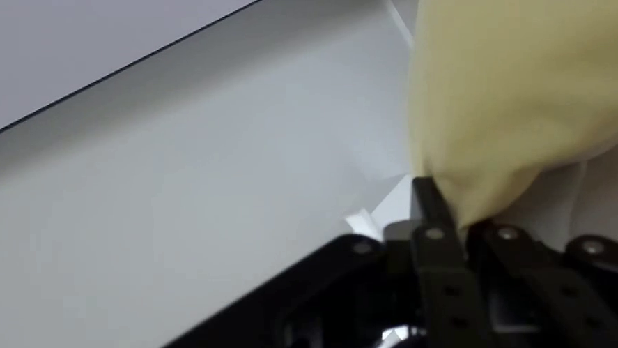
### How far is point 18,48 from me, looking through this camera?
About 0.577m.

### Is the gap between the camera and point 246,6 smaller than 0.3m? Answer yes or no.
No.

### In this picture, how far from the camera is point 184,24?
0.684m or so.

